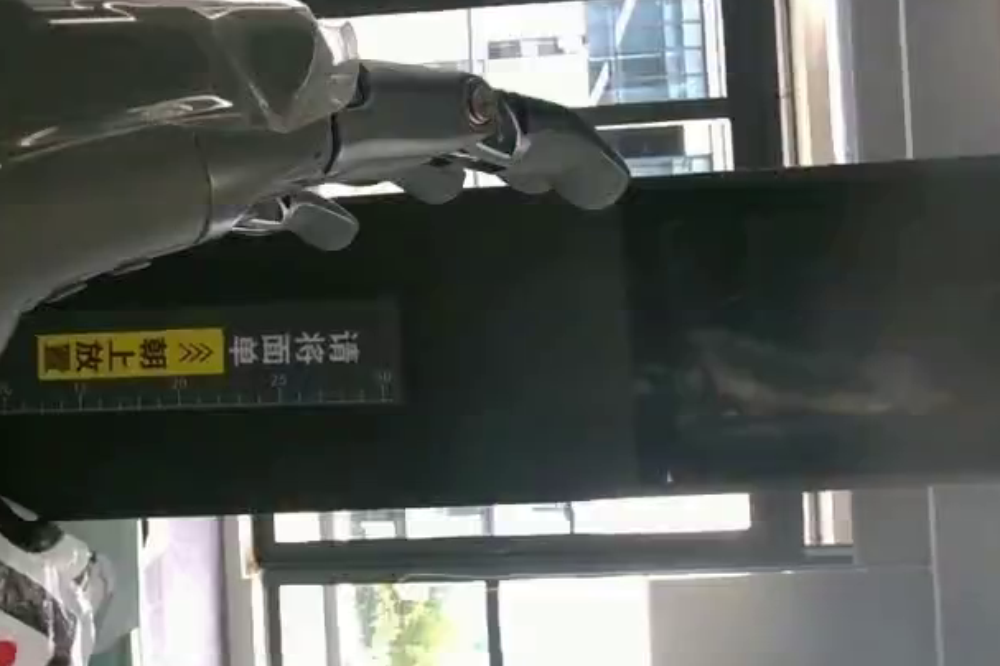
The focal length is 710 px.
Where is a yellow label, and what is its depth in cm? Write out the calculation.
Pixel: (158, 353)
Edges: (36, 358), (222, 351)
Span in the image = √((222 − 36)² + (358 − 351)²) = 186 px
Real span ≈ 9.3 cm
Distance from the camera = focal length × real span / span in the image = 710 × 9.3 / 186 = 35.5 cm
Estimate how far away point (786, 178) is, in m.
0.321
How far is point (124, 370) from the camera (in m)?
0.339
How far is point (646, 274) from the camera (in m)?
0.326
